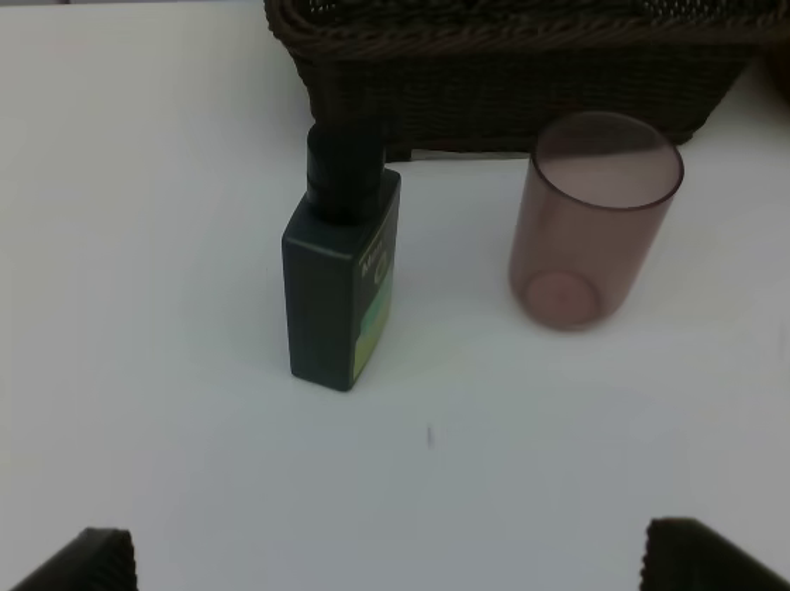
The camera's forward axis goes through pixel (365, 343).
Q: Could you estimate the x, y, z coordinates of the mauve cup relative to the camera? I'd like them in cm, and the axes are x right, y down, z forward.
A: (11.5, -8.1, 41.5)
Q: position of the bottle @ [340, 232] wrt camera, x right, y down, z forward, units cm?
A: (-1.0, -4.4, 34.5)
